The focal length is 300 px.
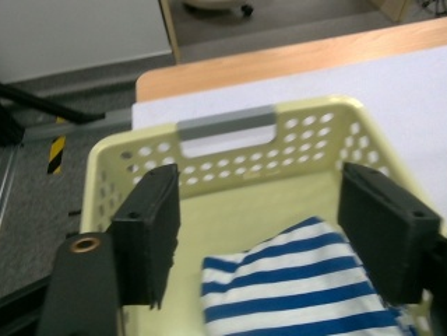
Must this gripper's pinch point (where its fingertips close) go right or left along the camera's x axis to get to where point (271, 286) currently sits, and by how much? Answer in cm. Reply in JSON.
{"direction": "right", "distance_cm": 2.3}

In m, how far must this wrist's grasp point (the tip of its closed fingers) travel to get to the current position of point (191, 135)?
0.136

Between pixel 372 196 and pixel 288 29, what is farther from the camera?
pixel 288 29

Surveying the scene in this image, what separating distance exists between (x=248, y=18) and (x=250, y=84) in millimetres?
1460

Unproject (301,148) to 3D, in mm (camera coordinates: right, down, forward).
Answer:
(70, -17, 273)

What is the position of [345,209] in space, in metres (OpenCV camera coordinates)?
(0.039, 0.013, 0.097)

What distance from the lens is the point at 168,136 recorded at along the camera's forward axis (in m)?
0.237

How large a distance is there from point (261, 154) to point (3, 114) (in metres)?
1.229

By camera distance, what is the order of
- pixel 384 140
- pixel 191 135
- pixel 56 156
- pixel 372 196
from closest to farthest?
pixel 372 196
pixel 384 140
pixel 191 135
pixel 56 156

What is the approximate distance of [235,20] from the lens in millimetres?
1662

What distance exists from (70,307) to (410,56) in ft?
1.554

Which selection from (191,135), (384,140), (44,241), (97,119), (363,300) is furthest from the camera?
(97,119)

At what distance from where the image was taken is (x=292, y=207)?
10.86 inches

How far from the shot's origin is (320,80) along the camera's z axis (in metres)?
0.382

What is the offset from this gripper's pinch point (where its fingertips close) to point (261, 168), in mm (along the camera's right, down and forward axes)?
(24, -7, 168)

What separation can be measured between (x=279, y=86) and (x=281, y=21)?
1434 millimetres

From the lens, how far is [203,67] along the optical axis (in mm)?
451

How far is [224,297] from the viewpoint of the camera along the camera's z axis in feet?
0.682

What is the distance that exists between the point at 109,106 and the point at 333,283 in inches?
50.69

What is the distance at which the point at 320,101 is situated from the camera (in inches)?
9.51

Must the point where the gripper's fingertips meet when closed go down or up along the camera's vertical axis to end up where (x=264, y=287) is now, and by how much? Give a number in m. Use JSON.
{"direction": "down", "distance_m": 0.076}

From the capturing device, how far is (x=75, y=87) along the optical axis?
1.375 meters

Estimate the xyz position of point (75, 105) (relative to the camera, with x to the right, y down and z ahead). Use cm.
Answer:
(-64.6, -27.3, 133.5)

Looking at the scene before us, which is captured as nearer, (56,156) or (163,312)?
(163,312)

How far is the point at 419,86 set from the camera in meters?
0.362

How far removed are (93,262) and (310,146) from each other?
0.237 metres

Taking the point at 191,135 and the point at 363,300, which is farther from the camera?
the point at 191,135
